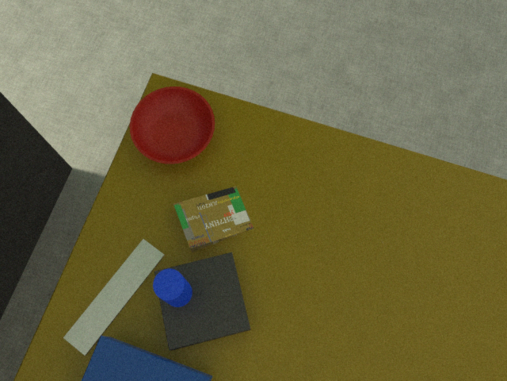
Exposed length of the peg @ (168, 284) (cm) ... 6 centimeters
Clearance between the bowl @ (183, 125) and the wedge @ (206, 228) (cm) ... 4 centimeters
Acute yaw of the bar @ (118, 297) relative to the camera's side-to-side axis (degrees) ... 54°
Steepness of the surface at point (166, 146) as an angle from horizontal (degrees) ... 2°
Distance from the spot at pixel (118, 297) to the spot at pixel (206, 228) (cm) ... 12 centimeters
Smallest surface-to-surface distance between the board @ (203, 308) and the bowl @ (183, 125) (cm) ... 11 centimeters
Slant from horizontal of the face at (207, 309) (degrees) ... 0°
